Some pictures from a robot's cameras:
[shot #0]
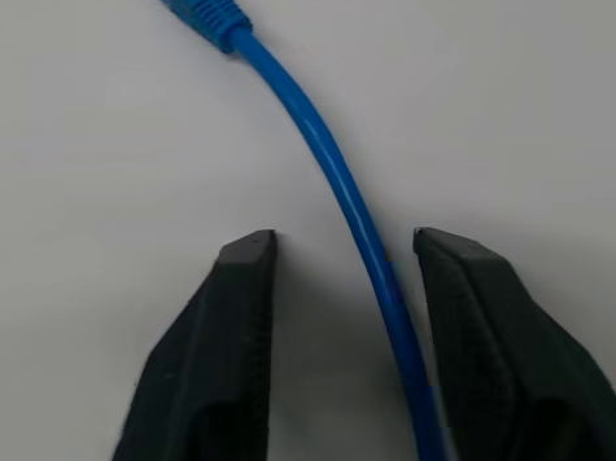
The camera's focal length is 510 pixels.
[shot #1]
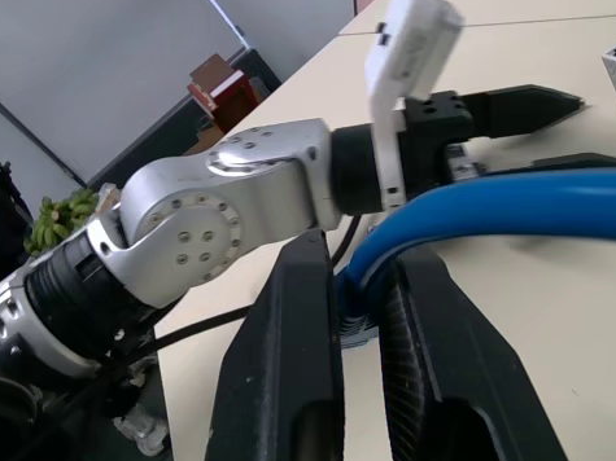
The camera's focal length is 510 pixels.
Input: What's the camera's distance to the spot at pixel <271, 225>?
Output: About 25.3 cm.
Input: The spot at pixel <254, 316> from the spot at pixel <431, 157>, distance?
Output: About 18.8 cm.
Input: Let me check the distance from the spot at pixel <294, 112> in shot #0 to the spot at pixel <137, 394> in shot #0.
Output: Somewhere around 6.1 cm.
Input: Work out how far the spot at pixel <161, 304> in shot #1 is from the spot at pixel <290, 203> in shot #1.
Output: ~8.2 cm
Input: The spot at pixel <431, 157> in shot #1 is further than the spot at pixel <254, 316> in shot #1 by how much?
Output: 16.9 cm behind.
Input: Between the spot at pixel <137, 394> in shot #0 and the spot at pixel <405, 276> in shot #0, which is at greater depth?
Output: The spot at pixel <405, 276> in shot #0 is further away.
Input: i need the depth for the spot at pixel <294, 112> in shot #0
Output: The camera is 10.1 cm from the spot at pixel <294, 112> in shot #0.
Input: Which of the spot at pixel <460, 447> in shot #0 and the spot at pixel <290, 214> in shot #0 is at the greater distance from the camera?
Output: My answer is the spot at pixel <290, 214> in shot #0.
